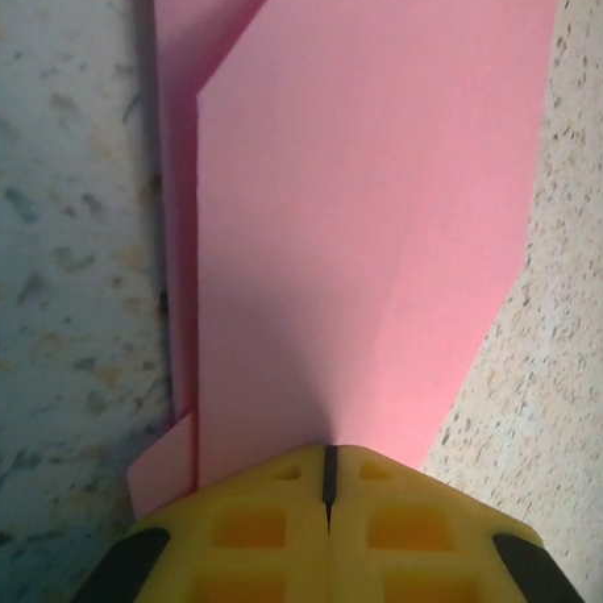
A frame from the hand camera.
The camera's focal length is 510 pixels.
Prompt: Tell me the end-effector-frame translation to the pink paper at (370,115).
Response: You'd move 0.6 centimetres to the right, 6.1 centimetres up and 1.4 centimetres forward.

